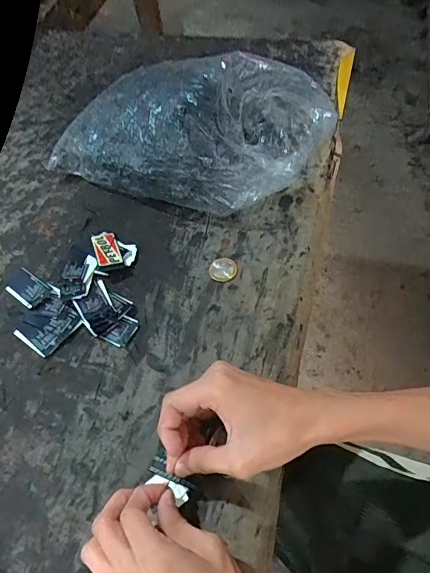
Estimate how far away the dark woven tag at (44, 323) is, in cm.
45.0
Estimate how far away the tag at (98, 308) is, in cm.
44.9
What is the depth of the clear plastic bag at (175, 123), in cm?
50.3
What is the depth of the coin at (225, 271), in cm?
46.9
